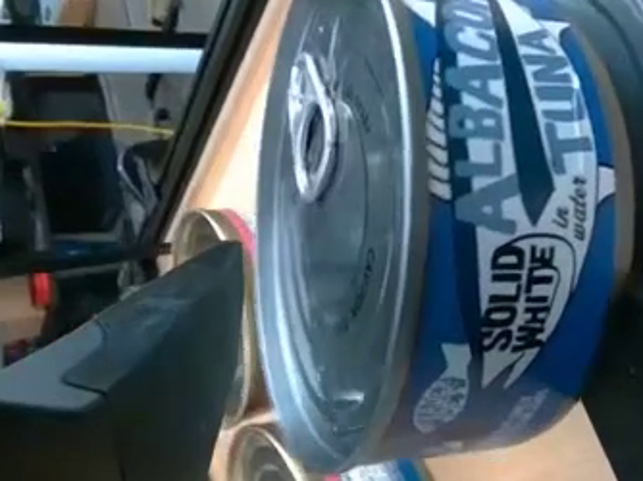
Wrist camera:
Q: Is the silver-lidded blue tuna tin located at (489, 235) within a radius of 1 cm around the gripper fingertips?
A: No
